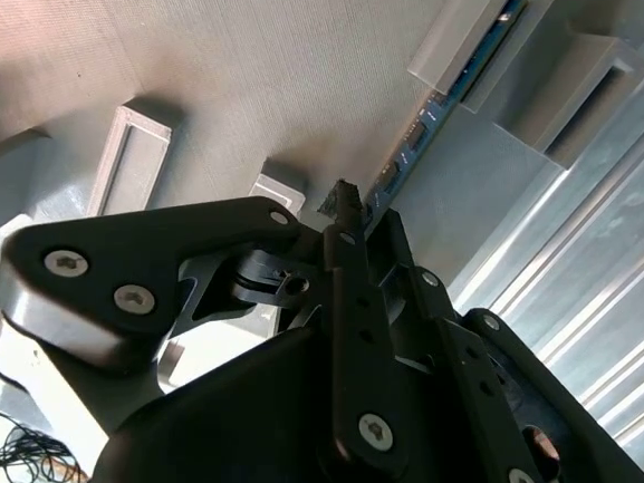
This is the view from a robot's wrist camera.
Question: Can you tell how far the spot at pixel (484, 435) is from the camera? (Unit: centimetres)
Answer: That's 7.2 centimetres.

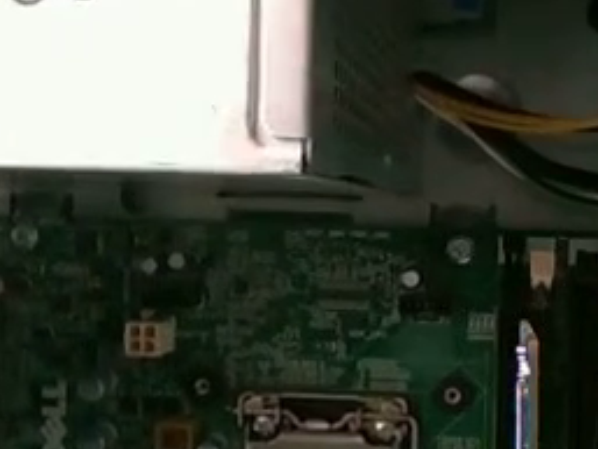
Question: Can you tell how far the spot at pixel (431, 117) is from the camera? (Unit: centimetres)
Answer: That's 27.8 centimetres.

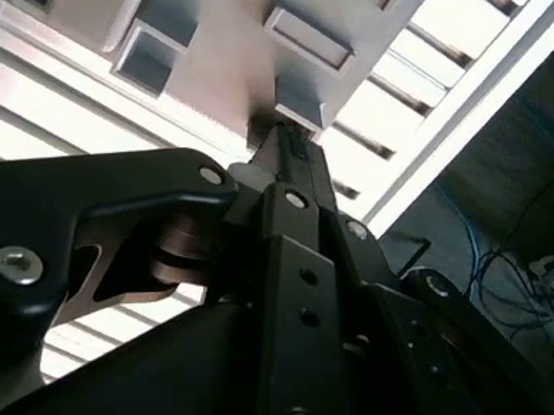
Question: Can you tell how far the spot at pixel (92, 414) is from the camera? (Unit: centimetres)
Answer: That's 6.5 centimetres.

